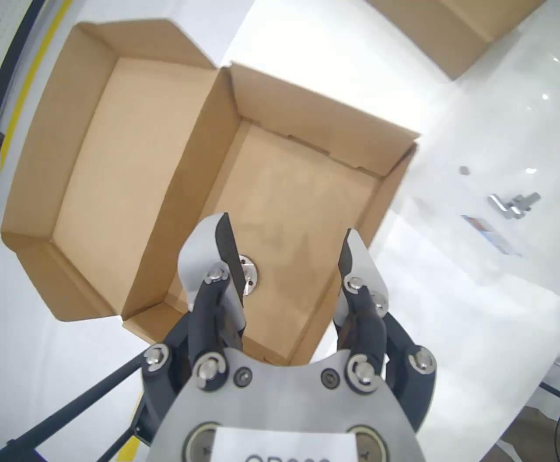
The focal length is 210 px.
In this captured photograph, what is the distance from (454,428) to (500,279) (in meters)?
0.22

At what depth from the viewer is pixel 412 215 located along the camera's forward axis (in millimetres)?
260

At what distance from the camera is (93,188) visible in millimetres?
284

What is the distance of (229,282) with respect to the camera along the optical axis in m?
0.09

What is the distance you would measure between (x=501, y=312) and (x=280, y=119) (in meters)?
0.37

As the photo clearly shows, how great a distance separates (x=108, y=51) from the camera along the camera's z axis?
28.0cm

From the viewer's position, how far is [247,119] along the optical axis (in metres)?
0.29

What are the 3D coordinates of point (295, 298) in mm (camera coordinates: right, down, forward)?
(27, 88, 284)

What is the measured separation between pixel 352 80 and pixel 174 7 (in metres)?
1.12

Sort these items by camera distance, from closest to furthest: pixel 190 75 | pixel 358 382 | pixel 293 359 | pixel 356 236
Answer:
1. pixel 358 382
2. pixel 356 236
3. pixel 190 75
4. pixel 293 359

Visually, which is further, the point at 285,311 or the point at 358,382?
the point at 285,311

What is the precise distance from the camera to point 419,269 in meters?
0.26

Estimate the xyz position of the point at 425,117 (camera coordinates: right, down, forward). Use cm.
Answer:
(18.5, -14.3, 24.8)

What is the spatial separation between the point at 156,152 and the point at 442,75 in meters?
0.37

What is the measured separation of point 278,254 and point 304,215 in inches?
2.53

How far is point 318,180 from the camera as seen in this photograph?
0.28 m

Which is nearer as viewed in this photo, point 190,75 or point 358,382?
point 358,382

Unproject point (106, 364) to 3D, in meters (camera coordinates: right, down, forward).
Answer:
(-0.801, 0.620, 0.925)

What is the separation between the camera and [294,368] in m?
0.06

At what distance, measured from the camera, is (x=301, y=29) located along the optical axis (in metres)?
0.27

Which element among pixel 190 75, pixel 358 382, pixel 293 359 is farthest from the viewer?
pixel 293 359

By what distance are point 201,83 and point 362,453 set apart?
0.30 metres

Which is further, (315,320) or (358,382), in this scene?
(315,320)
